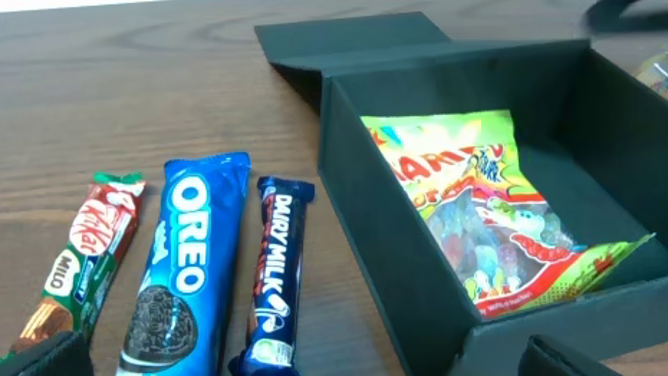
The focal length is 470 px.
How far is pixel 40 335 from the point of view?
20.7 cm

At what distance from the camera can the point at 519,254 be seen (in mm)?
265

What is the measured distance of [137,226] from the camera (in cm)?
29.1

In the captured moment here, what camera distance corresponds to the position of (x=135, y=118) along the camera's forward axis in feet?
1.227

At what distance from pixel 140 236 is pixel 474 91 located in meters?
0.247

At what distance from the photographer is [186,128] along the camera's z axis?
0.369 metres

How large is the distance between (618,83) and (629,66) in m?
0.212

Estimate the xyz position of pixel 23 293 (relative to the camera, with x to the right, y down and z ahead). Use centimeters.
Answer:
(-17.6, 6.0, 25.0)

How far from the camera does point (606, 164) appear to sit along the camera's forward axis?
13.48 inches

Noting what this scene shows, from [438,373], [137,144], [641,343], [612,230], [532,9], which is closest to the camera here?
[438,373]

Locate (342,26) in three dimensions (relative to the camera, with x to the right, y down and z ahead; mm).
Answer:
(8, -178, 518)

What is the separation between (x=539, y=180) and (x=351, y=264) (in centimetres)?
16.2

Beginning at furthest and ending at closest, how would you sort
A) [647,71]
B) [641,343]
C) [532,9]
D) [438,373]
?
[532,9] > [647,71] > [641,343] > [438,373]

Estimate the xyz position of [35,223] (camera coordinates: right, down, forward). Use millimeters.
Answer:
(-194, 23, 287)

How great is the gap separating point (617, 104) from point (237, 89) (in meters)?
0.292

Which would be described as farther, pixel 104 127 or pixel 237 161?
pixel 104 127

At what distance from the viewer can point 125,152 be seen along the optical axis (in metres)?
0.342

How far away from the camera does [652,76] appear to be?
15.43 inches

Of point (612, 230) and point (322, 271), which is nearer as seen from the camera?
point (322, 271)

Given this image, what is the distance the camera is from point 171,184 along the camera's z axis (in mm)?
275

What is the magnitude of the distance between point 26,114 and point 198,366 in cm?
29.8

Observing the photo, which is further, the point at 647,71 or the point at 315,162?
the point at 647,71

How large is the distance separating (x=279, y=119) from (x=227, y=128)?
0.043 metres
